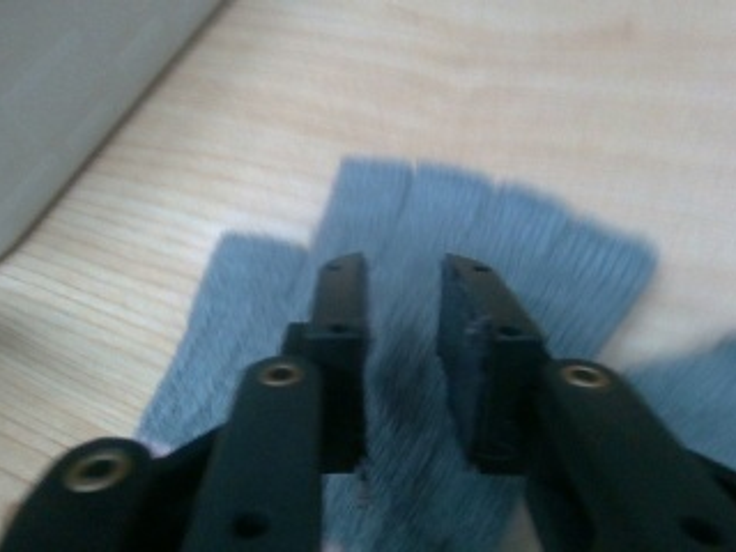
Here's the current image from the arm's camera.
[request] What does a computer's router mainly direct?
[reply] Network traffic
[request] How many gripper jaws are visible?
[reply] Two jaws
[request] Is the point at [274, 116] located more distant from the camera compared to the point at [619, 456]? Yes or no?
[reply] yes
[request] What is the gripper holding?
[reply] The gripper doesn't appear to be holding anything.
[request] does the grey glove at pixel [488, 242] exceed 30 centimeters in distance from the camera
Yes or no?
[reply] no
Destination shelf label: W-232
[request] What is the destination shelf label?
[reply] The destination shelf label is W-232.
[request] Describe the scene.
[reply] A blue-grey knitted item that looks like a fingerless glove lies on a pale wood-grain surface, with more similar fabric at the right edge. Dark gripper jaws reach in from the bottom, and part of a smooth grey object shows in the upper left corner. The picture is rather blurry.
